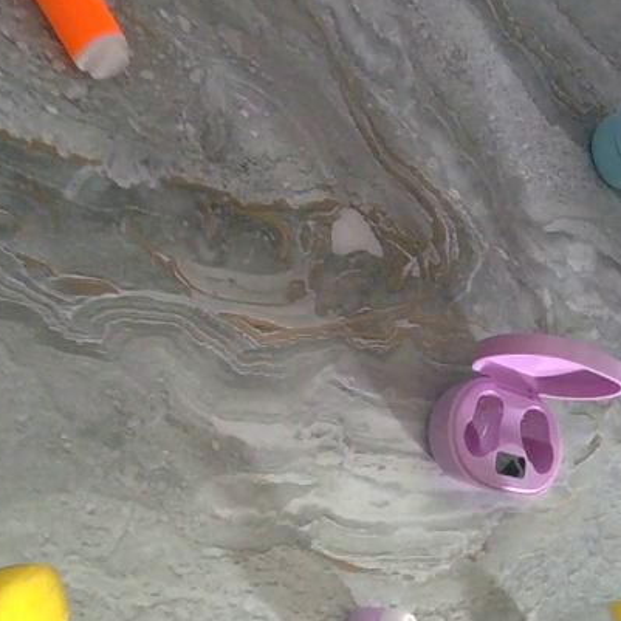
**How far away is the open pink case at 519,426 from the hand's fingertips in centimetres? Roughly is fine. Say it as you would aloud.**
Fifteen centimetres

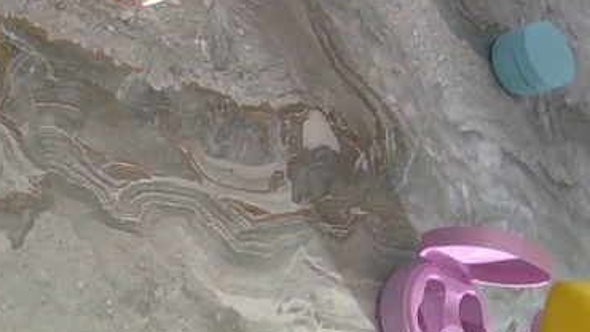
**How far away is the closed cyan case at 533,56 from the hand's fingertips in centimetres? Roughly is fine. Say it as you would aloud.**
Thirty-two centimetres

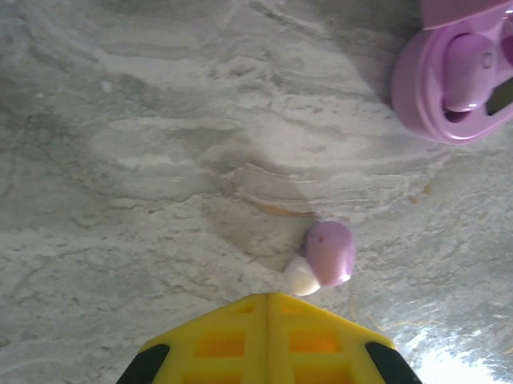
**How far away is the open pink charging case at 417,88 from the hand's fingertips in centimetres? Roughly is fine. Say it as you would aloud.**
Eight centimetres

